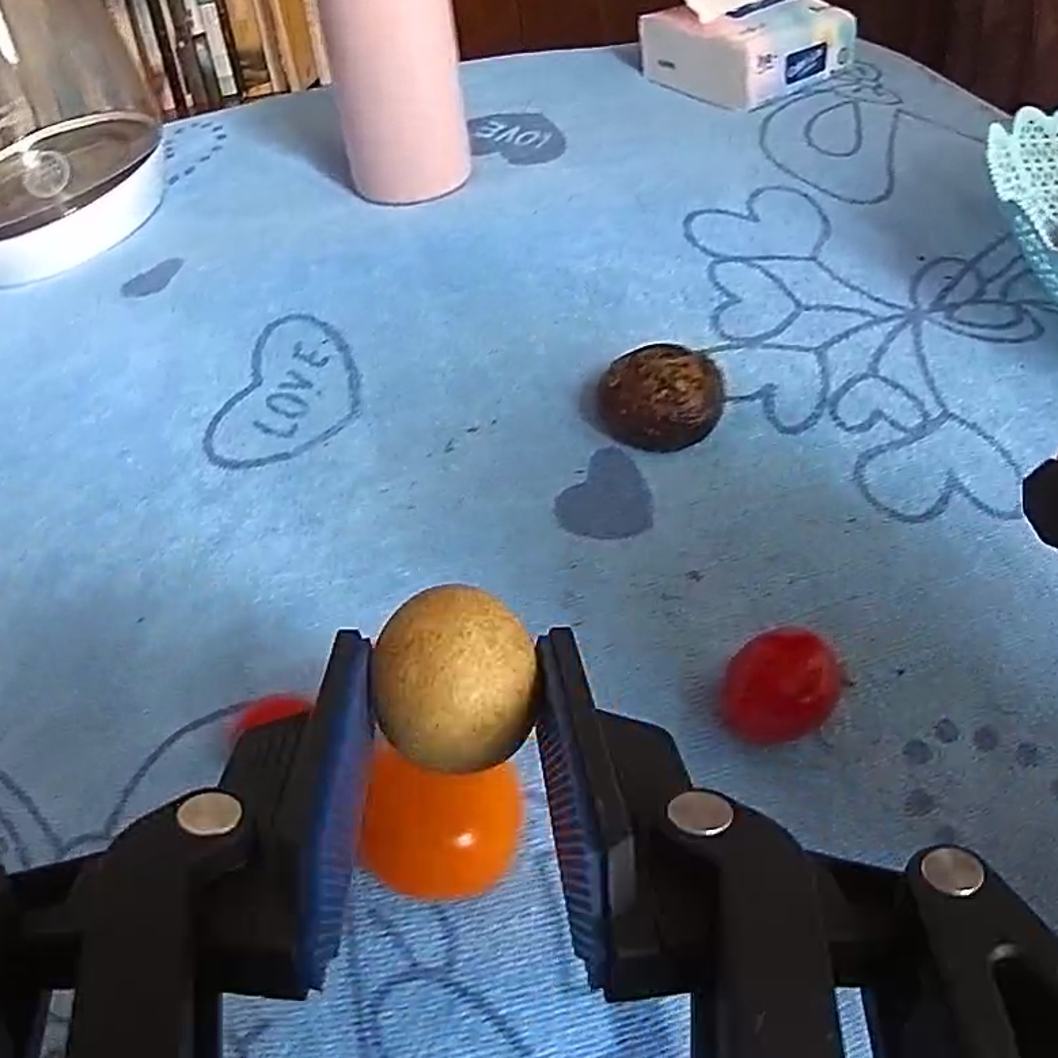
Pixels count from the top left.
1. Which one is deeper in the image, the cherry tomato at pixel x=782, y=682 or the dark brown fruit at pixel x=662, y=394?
The dark brown fruit
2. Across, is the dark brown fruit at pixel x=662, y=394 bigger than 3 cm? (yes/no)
Yes
